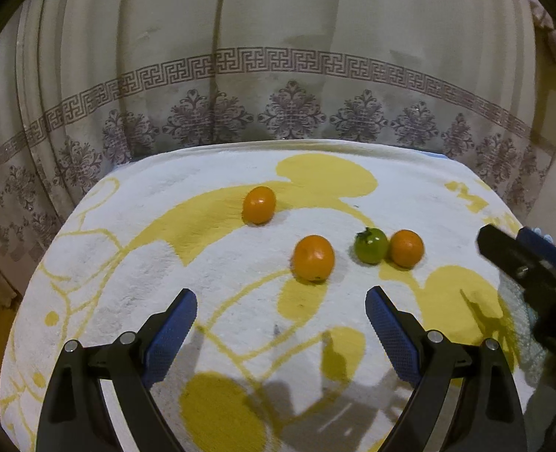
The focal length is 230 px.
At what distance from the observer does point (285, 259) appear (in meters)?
0.218

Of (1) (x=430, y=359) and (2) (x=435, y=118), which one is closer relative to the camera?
(1) (x=430, y=359)

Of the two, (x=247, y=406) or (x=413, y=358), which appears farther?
(x=247, y=406)

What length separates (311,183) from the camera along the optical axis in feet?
1.025

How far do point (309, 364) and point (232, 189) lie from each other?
8.79 inches

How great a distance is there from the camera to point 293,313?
0.177 meters

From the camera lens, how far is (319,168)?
0.347 m

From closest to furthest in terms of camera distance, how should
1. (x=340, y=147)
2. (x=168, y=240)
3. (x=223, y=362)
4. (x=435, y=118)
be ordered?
(x=223, y=362), (x=168, y=240), (x=340, y=147), (x=435, y=118)

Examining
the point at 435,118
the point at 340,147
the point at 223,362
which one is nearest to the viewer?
the point at 223,362

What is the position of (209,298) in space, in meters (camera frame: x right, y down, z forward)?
(-0.058, 0.061, 0.181)

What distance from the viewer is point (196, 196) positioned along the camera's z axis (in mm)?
276

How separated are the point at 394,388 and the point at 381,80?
512 millimetres

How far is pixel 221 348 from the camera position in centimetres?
15.0

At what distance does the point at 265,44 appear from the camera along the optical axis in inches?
12.39

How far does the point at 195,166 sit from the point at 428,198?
36.3 centimetres

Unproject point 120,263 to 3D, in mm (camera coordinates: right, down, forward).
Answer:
(-166, 39, 197)

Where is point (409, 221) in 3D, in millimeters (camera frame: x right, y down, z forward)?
(167, -6, 257)

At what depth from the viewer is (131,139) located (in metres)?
0.407

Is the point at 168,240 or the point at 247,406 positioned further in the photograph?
the point at 168,240

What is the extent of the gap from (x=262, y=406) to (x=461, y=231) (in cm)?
31.1

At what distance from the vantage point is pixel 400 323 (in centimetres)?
7.7

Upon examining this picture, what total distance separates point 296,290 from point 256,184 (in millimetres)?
161

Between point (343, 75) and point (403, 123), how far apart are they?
0.199m
